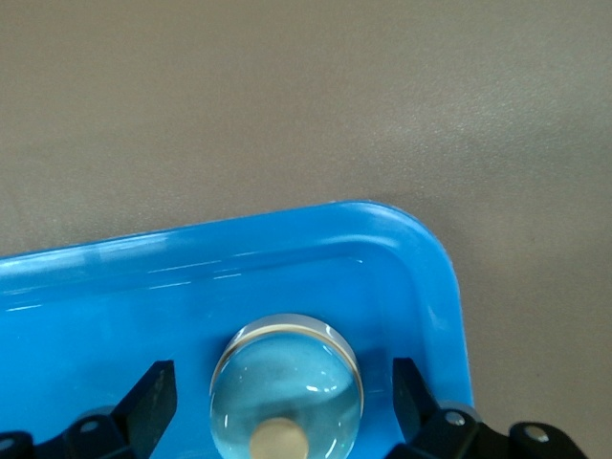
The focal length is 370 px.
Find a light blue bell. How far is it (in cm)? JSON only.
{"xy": [287, 388], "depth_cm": 12.8}
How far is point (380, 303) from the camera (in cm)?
15.7
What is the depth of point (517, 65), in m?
0.151
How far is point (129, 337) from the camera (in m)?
0.164
